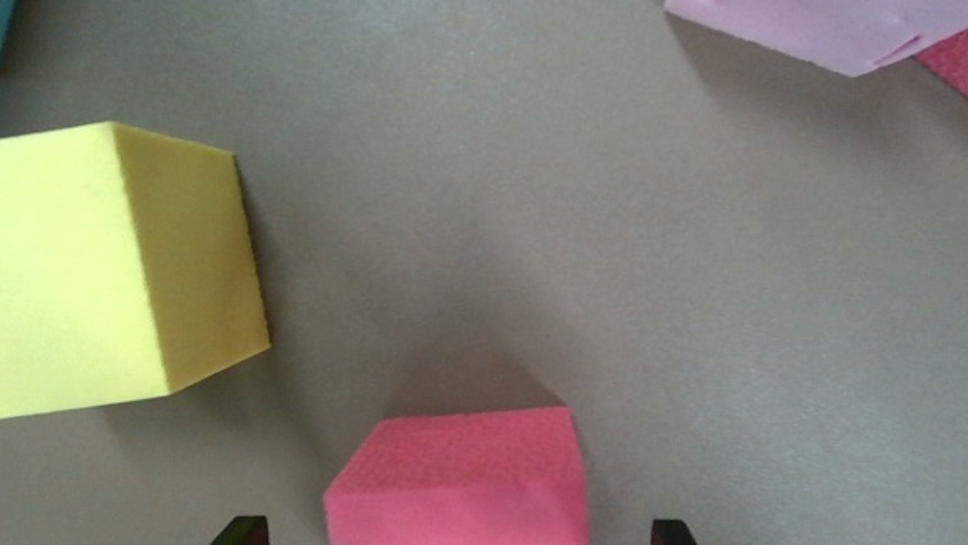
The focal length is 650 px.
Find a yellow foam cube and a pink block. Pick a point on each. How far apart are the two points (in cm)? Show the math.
Yellow foam cube: at (111, 290), depth ≈ 13.9 cm
Pink block: at (456, 510), depth ≈ 14.5 cm
Difference across the image ≈ 8.9 cm
Depth difference = 14.5 − 13.9 = 0.6 cm
Straight-line distance = √(difference across the image² + depth difference²) = √(8.9² + 0.6²) = 8.9 cm
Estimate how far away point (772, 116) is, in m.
0.19
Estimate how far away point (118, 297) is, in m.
0.14
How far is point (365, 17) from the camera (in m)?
0.19
